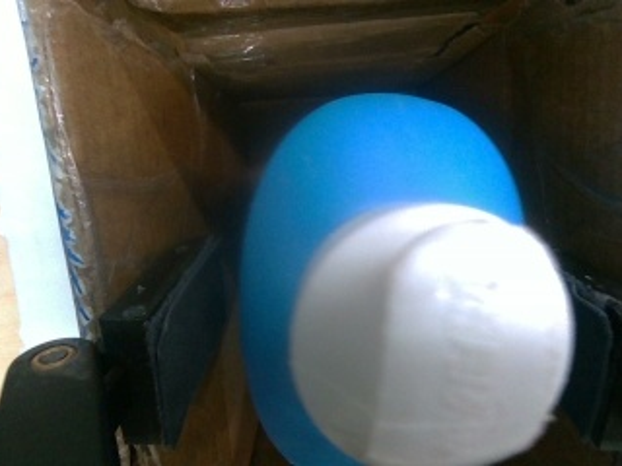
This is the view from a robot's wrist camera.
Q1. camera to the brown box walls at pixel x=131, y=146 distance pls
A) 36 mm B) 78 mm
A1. B

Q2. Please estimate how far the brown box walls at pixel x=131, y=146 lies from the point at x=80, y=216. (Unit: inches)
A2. 0.6 in

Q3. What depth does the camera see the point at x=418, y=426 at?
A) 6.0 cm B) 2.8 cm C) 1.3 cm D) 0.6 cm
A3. A

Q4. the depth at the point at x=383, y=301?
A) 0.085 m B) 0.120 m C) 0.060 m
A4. C

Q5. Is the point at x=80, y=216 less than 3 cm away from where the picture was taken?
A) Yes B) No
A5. B

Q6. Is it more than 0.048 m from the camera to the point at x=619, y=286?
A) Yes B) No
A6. A

